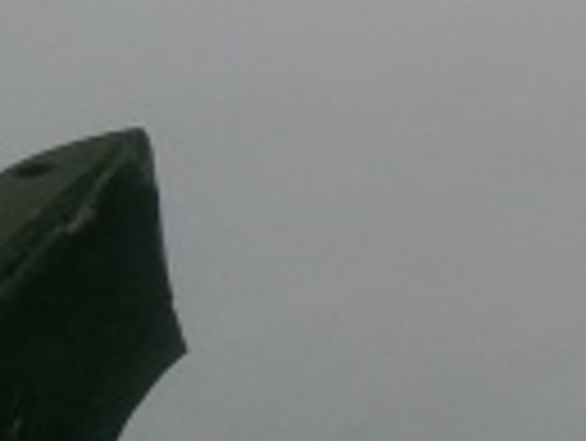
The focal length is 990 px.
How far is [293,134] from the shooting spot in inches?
10.99

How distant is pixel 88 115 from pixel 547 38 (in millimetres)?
140

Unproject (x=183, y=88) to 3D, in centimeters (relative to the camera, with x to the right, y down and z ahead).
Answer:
(-3.0, -3.9, 30.2)

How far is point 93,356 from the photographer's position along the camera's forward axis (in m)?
0.08

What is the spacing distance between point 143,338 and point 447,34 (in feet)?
0.80

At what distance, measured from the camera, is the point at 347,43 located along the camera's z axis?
1.035 feet

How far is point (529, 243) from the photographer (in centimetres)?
23.5

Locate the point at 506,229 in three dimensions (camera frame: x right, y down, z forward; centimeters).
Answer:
(5.2, 0.3, 23.9)

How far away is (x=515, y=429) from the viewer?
19.4cm

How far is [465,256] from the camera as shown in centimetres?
23.3

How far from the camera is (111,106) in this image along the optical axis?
0.978ft

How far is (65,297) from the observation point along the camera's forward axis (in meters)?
0.08

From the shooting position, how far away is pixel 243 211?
25.6 centimetres

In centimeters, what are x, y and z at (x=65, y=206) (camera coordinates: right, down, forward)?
(-1.7, -0.1, 8.1)
